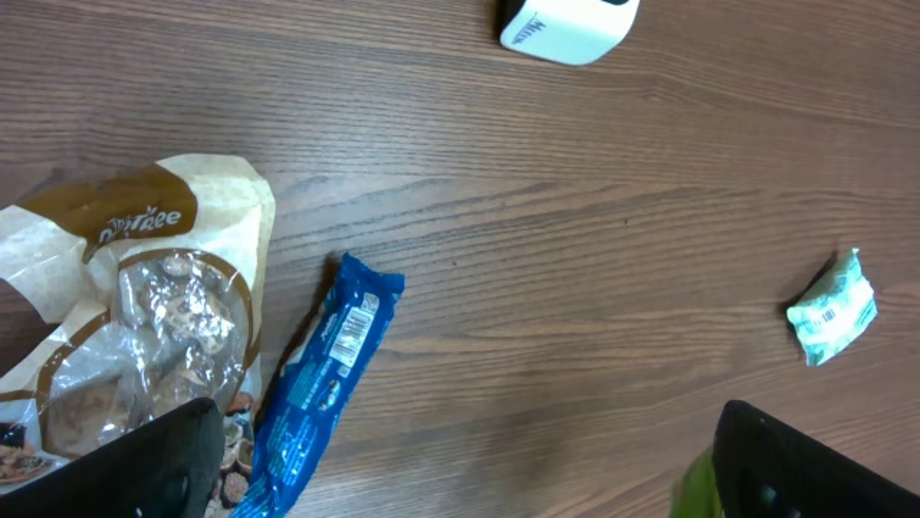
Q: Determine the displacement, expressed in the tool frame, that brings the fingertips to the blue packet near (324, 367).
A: 8.5 centimetres left, 11.6 centimetres down, 16.2 centimetres forward
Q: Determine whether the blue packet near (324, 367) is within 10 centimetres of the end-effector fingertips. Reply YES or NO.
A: NO
